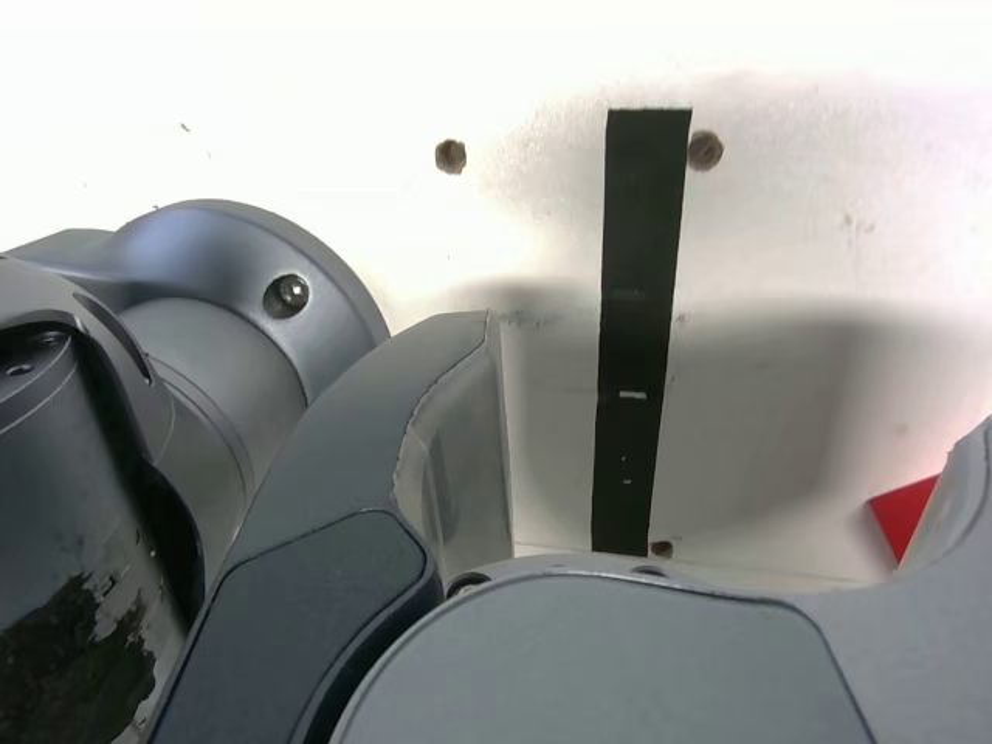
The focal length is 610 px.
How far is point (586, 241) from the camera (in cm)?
16.5
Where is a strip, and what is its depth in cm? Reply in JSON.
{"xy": [639, 310], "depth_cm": 17.2}
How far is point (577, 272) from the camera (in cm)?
17.0
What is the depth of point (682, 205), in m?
0.156
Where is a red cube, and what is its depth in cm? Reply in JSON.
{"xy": [904, 515], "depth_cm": 18.7}
